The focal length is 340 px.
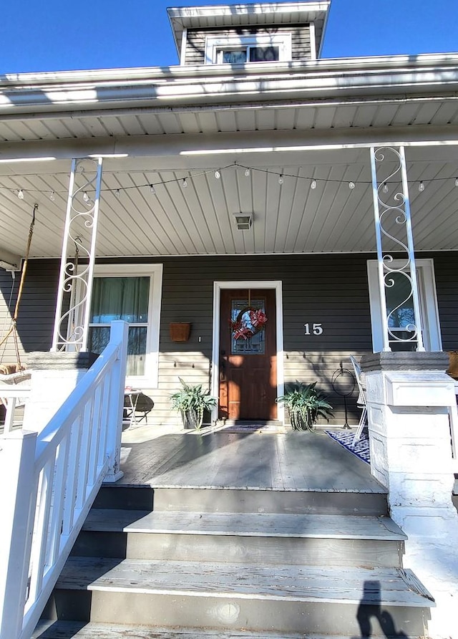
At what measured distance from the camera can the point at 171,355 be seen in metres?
4.59

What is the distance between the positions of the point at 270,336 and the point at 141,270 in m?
2.08

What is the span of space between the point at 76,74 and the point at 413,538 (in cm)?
345

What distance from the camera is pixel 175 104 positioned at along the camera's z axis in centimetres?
229

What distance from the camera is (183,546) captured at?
167cm

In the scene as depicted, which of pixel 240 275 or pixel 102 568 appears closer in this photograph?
pixel 102 568

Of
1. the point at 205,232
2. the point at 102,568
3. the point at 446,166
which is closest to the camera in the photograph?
the point at 102,568

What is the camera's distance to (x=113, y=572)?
157 cm

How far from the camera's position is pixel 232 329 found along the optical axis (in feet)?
15.3

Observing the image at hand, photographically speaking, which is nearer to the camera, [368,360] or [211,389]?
[368,360]

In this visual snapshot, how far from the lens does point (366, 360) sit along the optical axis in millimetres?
2238

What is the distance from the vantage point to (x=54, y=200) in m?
3.38

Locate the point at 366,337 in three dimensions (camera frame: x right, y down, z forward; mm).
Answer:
(1832, 243, 4465)

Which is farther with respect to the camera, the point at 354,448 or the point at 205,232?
the point at 205,232

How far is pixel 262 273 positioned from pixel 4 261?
362cm

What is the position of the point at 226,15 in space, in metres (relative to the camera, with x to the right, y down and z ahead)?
(-0.04, -4.36, 4.82)

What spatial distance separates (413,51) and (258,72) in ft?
3.44

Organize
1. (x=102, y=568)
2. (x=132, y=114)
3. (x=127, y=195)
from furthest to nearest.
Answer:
(x=127, y=195), (x=132, y=114), (x=102, y=568)

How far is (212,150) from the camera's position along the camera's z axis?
8.29 ft

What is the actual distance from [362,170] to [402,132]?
0.43 meters

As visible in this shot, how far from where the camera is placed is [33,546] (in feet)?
4.52

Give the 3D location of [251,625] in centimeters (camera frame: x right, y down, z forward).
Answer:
(9, 128, 140)

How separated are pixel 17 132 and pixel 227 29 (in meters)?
4.09
